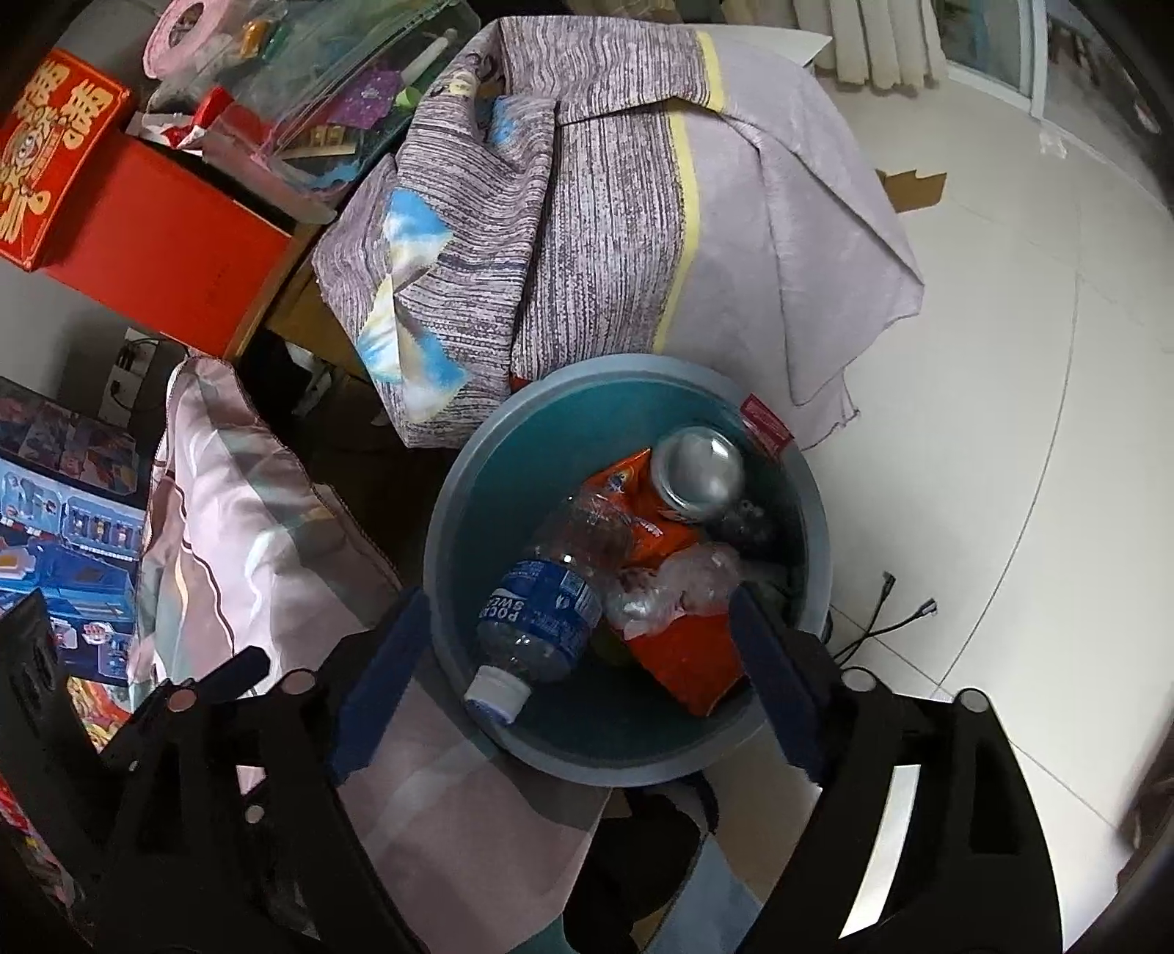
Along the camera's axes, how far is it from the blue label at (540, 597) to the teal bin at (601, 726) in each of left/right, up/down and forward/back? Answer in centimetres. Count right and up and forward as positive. 3.4, -8.6, 0.6
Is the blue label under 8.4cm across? Yep.
